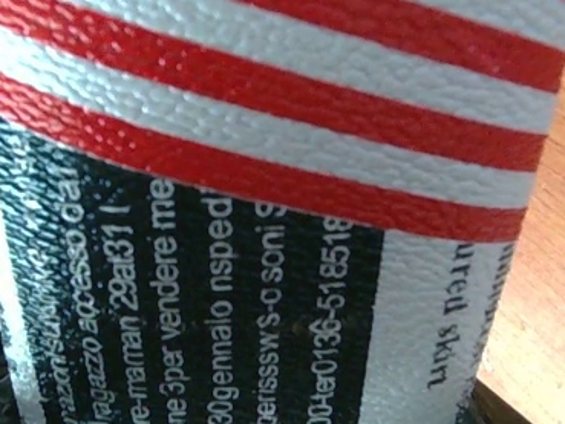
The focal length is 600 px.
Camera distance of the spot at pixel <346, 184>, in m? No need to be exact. Somewhere near 0.06 metres.
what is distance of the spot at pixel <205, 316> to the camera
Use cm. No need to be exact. I'd say 6 centimetres.
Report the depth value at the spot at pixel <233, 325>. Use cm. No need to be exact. Depth: 6 centimetres.
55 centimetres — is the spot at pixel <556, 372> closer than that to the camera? Yes.
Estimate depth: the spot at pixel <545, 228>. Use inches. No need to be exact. Estimated at 9 inches.
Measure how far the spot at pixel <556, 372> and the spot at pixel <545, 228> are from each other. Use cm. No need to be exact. 6 centimetres or so.
